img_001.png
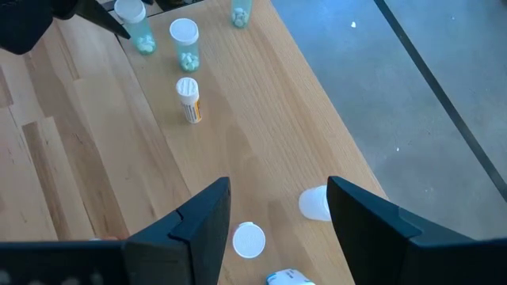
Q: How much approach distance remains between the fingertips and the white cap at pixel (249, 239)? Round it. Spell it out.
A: seven centimetres
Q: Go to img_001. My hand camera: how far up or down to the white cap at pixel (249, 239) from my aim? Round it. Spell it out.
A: nine centimetres down
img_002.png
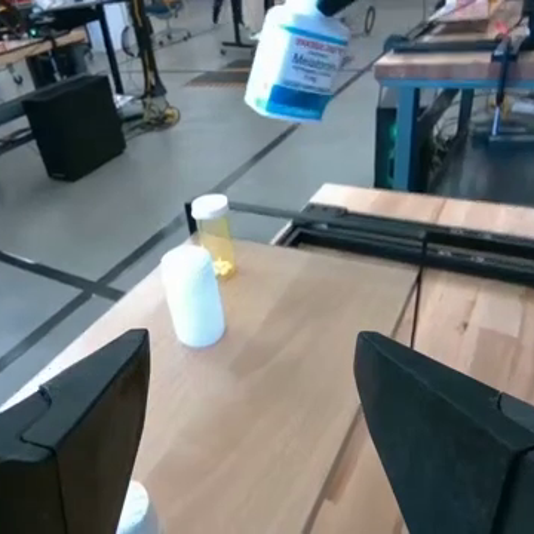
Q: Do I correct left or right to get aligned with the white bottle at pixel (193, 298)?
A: left
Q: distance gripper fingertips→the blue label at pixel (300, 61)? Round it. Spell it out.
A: twenty centimetres
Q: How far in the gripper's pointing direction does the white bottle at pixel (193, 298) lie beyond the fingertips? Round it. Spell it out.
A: eighteen centimetres
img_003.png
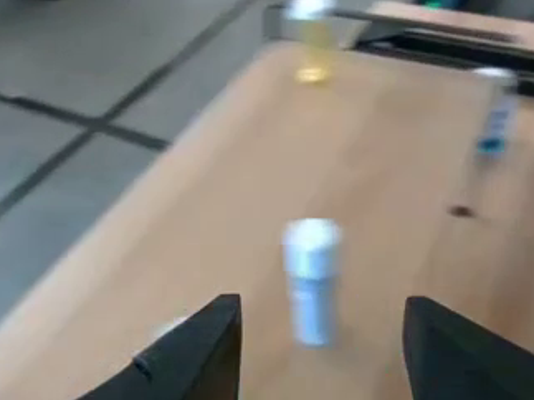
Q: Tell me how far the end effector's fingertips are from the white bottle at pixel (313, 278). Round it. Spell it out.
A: twelve centimetres
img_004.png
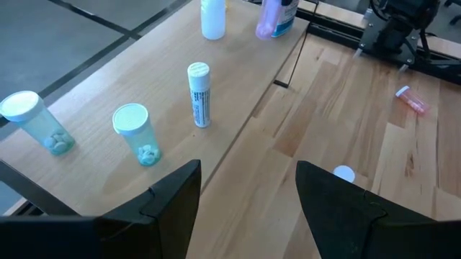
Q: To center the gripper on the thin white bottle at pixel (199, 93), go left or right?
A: left
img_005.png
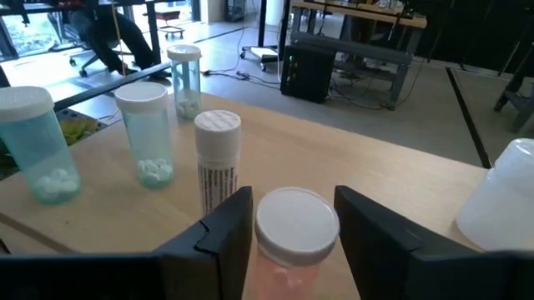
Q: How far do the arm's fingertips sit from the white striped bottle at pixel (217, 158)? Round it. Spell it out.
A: four centimetres
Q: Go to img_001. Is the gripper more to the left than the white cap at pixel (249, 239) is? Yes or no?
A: no
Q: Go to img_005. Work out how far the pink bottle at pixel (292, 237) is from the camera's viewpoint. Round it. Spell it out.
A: eight centimetres
